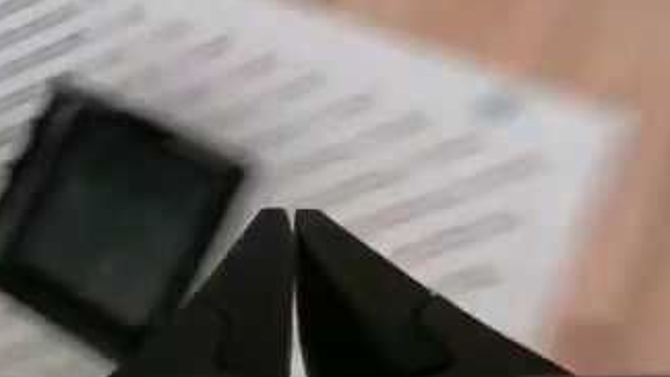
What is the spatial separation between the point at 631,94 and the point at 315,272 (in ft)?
0.982

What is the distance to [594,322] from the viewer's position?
326mm

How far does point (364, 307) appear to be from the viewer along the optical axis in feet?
0.243

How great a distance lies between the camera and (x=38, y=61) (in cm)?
21.4

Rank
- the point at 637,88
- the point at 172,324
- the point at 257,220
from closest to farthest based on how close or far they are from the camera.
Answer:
1. the point at 172,324
2. the point at 257,220
3. the point at 637,88

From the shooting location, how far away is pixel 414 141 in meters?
0.194

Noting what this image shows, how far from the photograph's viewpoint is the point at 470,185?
190mm

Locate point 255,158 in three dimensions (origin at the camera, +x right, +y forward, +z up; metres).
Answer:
(-0.024, 0.199, 0.009)

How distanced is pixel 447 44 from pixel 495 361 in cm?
31.0

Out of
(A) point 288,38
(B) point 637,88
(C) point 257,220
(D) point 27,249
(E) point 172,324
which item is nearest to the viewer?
(E) point 172,324

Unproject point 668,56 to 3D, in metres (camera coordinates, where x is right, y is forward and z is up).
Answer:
(0.159, 0.343, 0.064)

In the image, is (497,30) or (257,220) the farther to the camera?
(497,30)

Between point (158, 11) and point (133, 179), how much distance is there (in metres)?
0.060

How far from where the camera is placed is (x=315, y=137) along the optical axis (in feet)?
0.649

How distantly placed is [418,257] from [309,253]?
10.3 cm

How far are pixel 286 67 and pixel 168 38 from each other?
0.041m

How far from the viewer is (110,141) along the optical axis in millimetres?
189

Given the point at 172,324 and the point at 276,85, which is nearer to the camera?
the point at 172,324

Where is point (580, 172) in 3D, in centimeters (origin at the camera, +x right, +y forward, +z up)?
(6.4, 18.7, 0.5)

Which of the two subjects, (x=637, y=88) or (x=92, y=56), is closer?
(x=92, y=56)

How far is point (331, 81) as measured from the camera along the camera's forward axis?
200mm

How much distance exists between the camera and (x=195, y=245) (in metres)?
0.182

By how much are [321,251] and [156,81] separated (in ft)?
0.449
